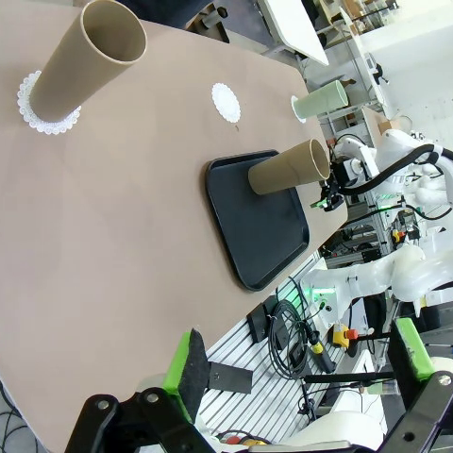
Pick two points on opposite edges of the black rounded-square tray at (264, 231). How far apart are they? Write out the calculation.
Actual size: about 26.3 cm
Edges: (238, 156), (279, 271)
Size in pixels = sqrt((279 - 238)^2 + (271 - 156)^2) = 122 px
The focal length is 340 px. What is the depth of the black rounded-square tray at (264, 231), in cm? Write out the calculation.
Depth = focal length * actual size / size in pixels = 340 * 26.3 / 122 = 73.3 cm
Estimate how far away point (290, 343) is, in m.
0.99
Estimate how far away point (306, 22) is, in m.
1.53
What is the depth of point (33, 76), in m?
0.34
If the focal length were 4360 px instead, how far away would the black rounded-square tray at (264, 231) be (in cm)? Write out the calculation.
Depth = focal length * actual size / size in pixels = 4360 * 26.3 / 122 = 939.9 cm
